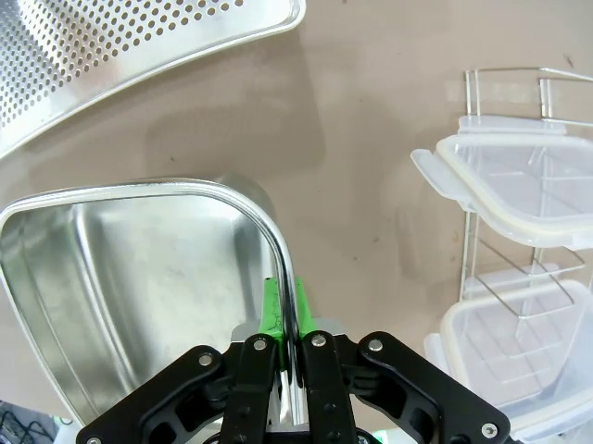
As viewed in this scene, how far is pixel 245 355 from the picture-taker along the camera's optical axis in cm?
10.0

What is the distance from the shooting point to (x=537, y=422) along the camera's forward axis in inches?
7.03

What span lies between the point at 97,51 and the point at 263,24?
15.0 cm

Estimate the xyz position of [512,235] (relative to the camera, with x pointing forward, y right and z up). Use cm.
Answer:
(14.5, 10.8, -0.3)

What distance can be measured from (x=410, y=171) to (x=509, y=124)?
10.7cm

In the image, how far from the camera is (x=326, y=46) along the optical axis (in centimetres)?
24.4

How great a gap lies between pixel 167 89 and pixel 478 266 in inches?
13.38

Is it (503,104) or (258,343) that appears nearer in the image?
(258,343)

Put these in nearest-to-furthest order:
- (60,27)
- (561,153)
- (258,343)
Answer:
(258,343) < (60,27) < (561,153)

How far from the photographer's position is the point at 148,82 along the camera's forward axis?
257 mm

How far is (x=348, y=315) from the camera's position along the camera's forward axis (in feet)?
1.093

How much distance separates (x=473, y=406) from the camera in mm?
72

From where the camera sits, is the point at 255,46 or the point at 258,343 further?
the point at 255,46

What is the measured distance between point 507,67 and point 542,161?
97 mm

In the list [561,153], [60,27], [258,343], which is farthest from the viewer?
[561,153]

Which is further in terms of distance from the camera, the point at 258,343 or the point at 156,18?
the point at 156,18

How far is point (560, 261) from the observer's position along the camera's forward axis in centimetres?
30.3

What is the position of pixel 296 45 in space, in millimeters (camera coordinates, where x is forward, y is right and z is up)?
(245, 0, 148)

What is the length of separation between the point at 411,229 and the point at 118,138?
0.934 ft

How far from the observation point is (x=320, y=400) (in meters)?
0.081

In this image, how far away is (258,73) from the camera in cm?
25.4

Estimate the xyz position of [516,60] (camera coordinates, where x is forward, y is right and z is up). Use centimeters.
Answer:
(23.5, 20.2, 15.5)

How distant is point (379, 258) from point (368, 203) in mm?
56
